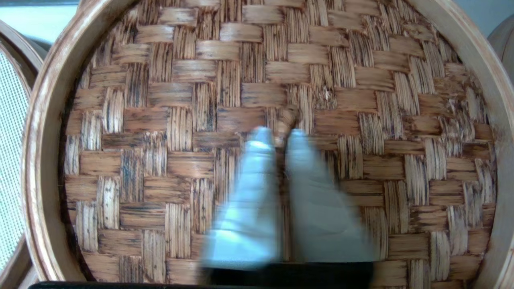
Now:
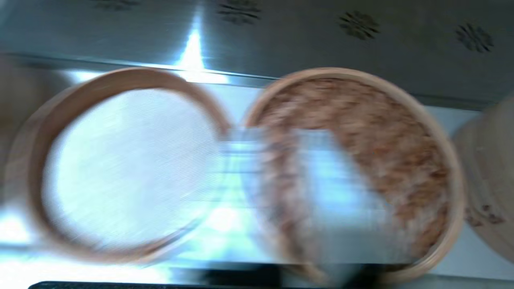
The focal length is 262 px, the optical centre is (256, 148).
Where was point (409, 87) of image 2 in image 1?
out of view
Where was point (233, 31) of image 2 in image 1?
out of view
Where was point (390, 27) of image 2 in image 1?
out of view
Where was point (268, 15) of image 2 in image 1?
out of view
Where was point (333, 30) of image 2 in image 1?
out of view
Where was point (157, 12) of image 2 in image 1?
out of view
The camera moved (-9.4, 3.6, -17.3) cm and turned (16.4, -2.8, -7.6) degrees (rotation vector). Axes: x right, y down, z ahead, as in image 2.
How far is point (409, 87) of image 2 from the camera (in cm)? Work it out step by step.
Match in image 1: out of view, so can't triangulate
Depth by eye ≈ 46.5 cm
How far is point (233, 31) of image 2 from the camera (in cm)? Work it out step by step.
Match in image 1: out of view, so can't triangulate
Depth by eye ≈ 48.5 cm
